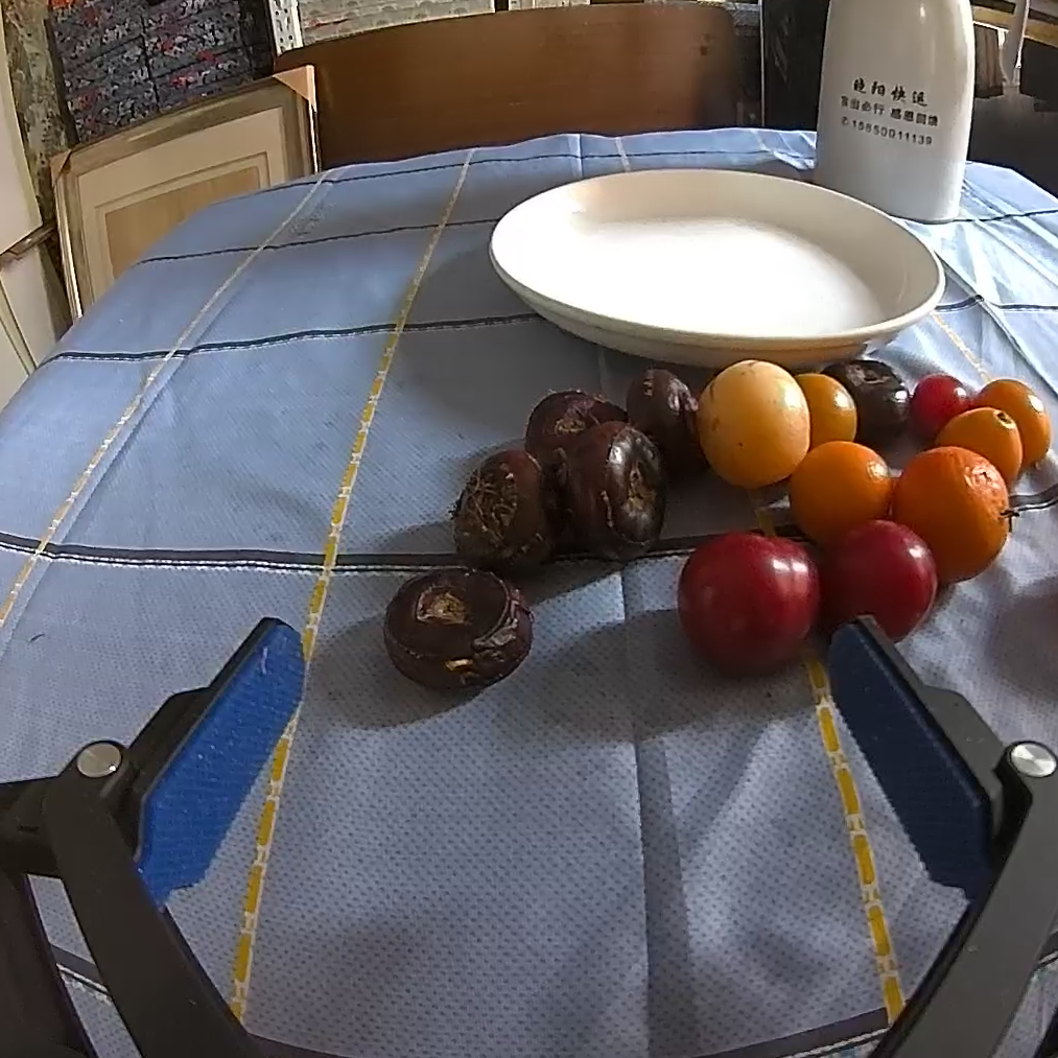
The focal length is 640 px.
From the camera's spot, on which side of the white thermos jug should I tell someone to look for the dark purple fruit seen at (455, 628), left or right?
A: right B: left
B
Of the yellow fruit seen at (751, 412) or the dark purple fruit seen at (455, 628), which one would someone be wrong to call the one on the left in this photo?
A: the dark purple fruit B: the yellow fruit
B
Sorting objects by depth in ascending order, with depth measured from the camera, which comes last, the white thermos jug or the dark purple fruit seen at (455, 628)?
A: the dark purple fruit B: the white thermos jug
B
In a Cartesian frame with y pointing up over the image, would subtracting the y of the white thermos jug from the y of the dark purple fruit seen at (455, 628) give a positive or negative number?
A: positive B: negative
B
If someone said the white thermos jug is farther from the camera than the yellow fruit seen at (751, 412), would they be wrong or right?
A: wrong B: right
B
Cutting the print down the middle and keeping only the right piece, would you still have most of the yellow fruit seen at (751, 412)?
A: no B: yes
B
